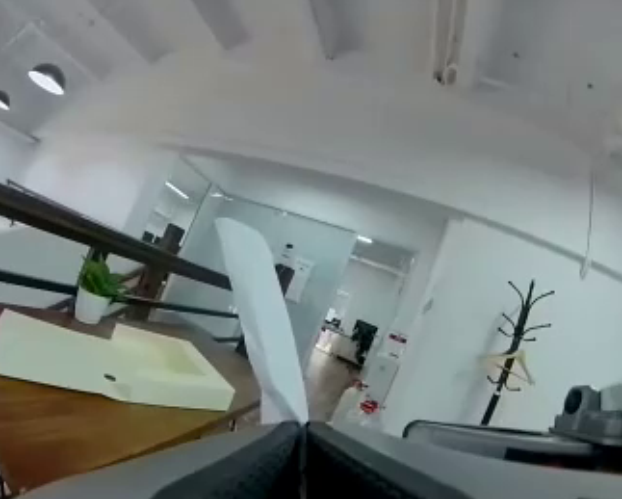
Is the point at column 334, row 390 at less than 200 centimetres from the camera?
nope
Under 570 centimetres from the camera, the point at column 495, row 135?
yep
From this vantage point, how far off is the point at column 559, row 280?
That's 188 centimetres.
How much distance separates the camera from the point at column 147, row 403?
48 centimetres.
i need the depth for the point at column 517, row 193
Depth: 209 centimetres.
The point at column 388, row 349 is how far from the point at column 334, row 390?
142 centimetres
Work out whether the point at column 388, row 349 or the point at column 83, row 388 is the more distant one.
It would be the point at column 388, row 349.
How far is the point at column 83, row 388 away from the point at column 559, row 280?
My estimate is 277 centimetres.
